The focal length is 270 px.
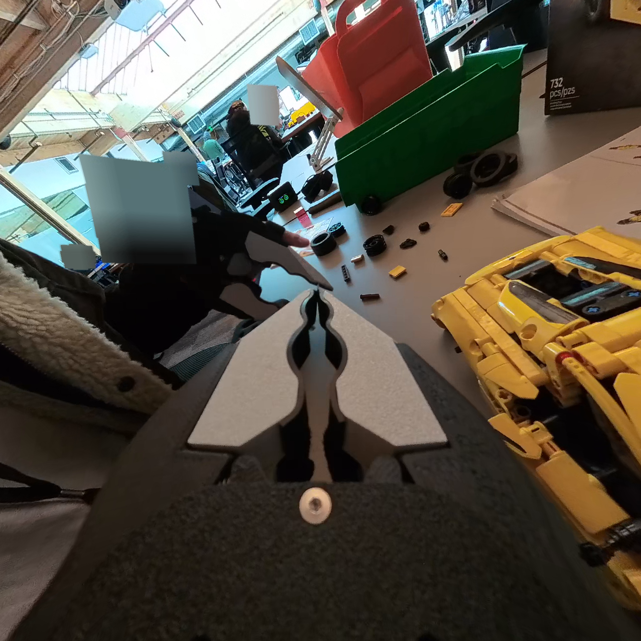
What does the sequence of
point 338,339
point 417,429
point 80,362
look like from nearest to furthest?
1. point 417,429
2. point 338,339
3. point 80,362

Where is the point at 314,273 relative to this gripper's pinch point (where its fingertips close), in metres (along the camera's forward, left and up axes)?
(0.126, 0.005, 0.033)

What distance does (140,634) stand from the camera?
0.120 ft

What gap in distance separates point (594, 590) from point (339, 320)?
6.03 inches

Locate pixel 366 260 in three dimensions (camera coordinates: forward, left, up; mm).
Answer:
(386, -66, 85)

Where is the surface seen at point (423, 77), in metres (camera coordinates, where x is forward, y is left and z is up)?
(0.835, -0.321, 0.755)

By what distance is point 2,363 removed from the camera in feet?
0.740

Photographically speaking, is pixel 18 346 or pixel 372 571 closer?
pixel 372 571

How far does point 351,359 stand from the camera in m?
0.089

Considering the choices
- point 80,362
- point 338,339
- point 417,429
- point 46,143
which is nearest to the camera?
point 417,429

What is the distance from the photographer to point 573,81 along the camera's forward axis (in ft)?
1.147

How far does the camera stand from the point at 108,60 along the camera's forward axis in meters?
4.230

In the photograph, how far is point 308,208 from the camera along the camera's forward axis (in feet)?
2.372

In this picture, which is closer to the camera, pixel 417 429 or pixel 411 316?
pixel 417 429

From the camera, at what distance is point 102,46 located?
13.022 feet

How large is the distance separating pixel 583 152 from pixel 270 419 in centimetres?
44.9

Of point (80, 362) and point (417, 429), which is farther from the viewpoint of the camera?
point (80, 362)

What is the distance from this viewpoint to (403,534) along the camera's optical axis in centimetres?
4.6

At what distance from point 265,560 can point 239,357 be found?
5.7 centimetres

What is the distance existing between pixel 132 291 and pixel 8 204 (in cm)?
665.2

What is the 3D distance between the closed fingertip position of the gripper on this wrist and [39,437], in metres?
0.282

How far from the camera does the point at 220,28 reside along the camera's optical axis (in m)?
4.544

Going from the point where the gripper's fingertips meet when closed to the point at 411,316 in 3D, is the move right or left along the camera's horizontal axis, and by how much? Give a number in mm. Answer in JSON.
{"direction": "right", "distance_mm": 91}

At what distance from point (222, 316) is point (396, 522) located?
7.945 ft

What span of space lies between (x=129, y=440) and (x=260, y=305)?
212 millimetres

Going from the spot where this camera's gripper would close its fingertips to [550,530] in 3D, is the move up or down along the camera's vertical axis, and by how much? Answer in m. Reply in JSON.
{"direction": "down", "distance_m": 0.054}

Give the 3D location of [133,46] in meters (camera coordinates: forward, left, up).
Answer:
(4.241, 2.946, 4.325)
